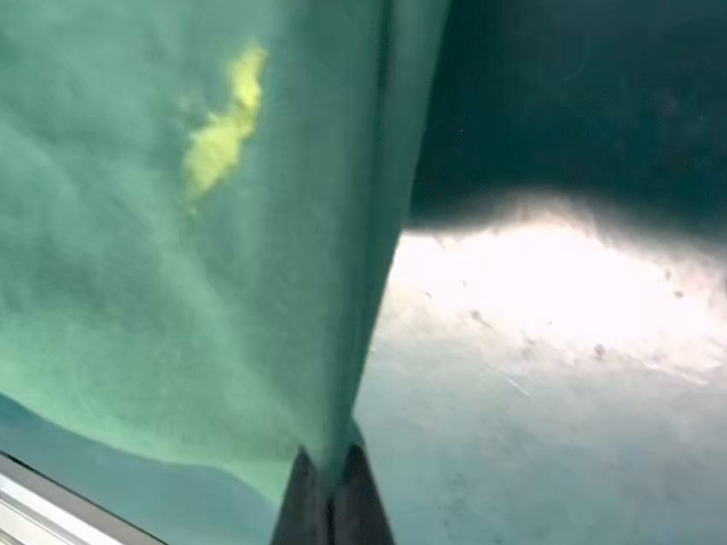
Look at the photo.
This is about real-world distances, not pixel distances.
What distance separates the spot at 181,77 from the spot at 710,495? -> Roughly 15.5 cm.
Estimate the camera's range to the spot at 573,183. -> The depth is 13.5 cm.
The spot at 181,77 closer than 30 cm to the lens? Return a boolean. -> true
